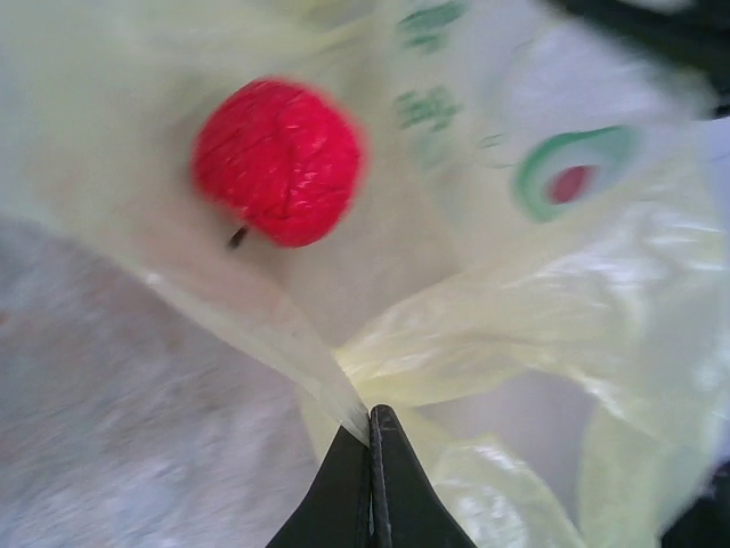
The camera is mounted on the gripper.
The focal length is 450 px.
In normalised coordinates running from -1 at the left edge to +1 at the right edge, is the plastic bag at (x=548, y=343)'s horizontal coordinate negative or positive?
positive

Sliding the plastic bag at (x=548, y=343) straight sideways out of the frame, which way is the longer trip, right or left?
left

